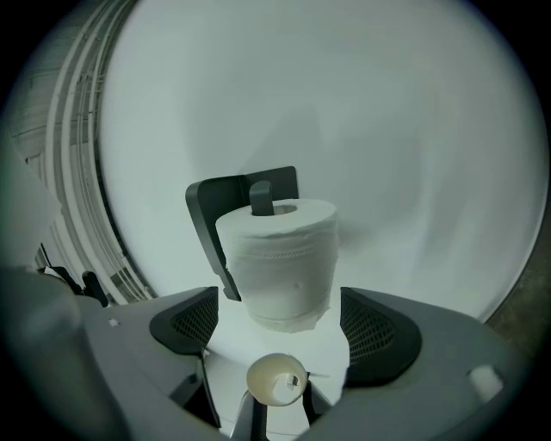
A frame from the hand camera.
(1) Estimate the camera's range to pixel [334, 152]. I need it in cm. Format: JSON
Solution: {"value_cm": 13.4}
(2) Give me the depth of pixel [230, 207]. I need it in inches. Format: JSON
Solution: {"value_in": 6.1}
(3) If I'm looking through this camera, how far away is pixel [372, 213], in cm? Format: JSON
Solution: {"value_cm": 15.1}
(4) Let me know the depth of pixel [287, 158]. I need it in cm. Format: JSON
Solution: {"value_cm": 15.0}
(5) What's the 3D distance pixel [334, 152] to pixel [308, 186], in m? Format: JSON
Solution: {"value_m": 0.051}
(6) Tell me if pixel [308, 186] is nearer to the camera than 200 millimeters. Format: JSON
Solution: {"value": true}
